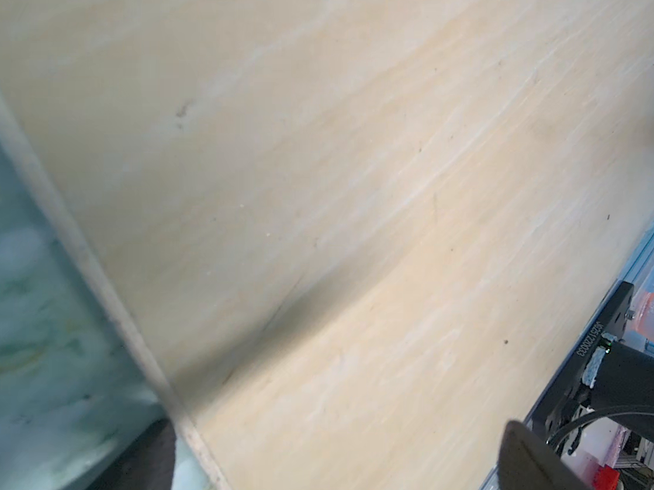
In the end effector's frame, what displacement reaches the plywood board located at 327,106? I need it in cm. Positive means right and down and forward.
(0.0, -6.8, 3.5)
